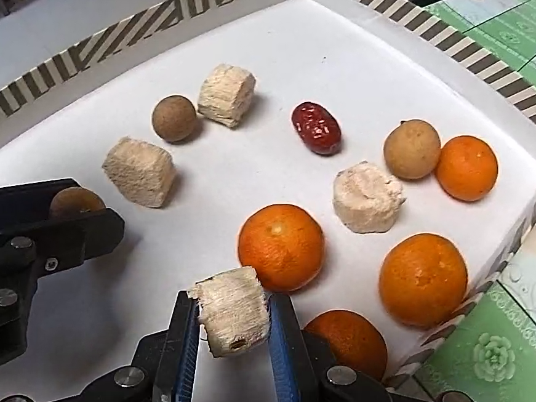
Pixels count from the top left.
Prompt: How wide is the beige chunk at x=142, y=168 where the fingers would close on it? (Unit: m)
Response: Probably around 0.032 m.

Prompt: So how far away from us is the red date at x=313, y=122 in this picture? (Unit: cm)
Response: Around 17.0 cm.

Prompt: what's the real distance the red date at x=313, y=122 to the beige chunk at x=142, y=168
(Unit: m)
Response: That's roughly 0.080 m.

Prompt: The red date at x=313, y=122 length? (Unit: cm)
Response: Maybe 2.8 cm.

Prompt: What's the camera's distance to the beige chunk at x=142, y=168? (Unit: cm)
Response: Somewhere near 15.8 cm.

